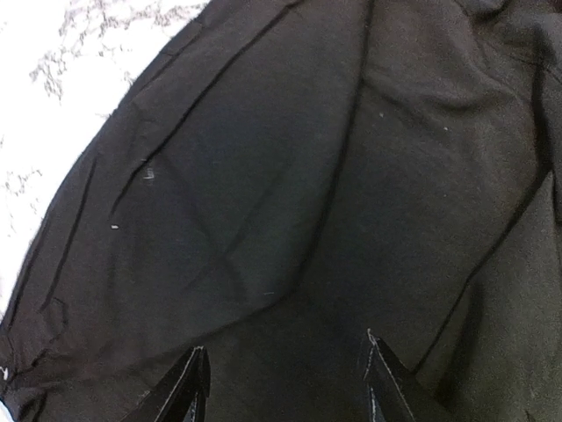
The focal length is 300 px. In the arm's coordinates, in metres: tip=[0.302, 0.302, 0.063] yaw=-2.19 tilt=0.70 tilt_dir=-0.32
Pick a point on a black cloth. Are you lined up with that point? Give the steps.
Black cloth: at (320, 171)
Where the gripper would land if lowered straight down: (299, 335)
Error right in the image ≈ 0.013 m
Error up in the image ≈ 0.079 m
Image right, in the arm's axes = (cos(yaw), sin(yaw)) = (cos(-2.19), sin(-2.19)) = (-0.580, -0.814)
Image up, in the arm's axes = (-sin(yaw), cos(yaw)) = (0.814, -0.580)
Move = error right * image right + error up * image up = 0.013 * (-0.580, -0.814) + 0.079 * (0.814, -0.580) = (0.057, -0.056) m
Target = tip + move = (0.302, 0.302) + (0.057, -0.056) = (0.359, 0.246) m
Distance to move = sqrt(0.057^2 + (-0.056)^2) = 0.080 m
Lined up (within 0.02 m)? 0.080 >= 0.02, so no
